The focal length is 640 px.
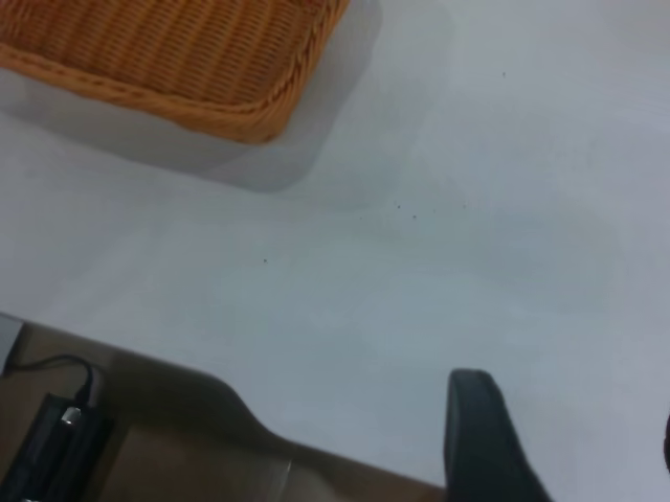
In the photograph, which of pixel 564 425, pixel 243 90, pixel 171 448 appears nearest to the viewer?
pixel 564 425

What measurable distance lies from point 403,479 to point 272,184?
223mm

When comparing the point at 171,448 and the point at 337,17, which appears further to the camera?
the point at 171,448

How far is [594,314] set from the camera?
1.391 ft

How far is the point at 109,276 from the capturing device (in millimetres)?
450

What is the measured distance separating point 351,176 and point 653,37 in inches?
10.35

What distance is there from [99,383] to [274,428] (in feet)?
3.99

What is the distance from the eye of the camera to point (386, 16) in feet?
1.70

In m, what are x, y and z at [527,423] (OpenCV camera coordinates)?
(0.124, 0.105, 0.402)

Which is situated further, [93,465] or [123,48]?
[93,465]

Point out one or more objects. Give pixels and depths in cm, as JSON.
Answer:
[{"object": "basket", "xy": [188, 63], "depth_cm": 49.0}]

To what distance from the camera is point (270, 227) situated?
0.46 m

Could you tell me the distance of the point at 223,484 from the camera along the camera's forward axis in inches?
55.25

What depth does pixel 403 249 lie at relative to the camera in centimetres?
44.6

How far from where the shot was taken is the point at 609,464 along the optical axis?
39.1 cm

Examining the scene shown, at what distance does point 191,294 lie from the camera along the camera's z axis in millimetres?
442

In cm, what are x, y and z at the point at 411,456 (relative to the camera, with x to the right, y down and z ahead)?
(5.1, 12.5, 39.8)

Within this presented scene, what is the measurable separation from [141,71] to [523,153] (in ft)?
0.96
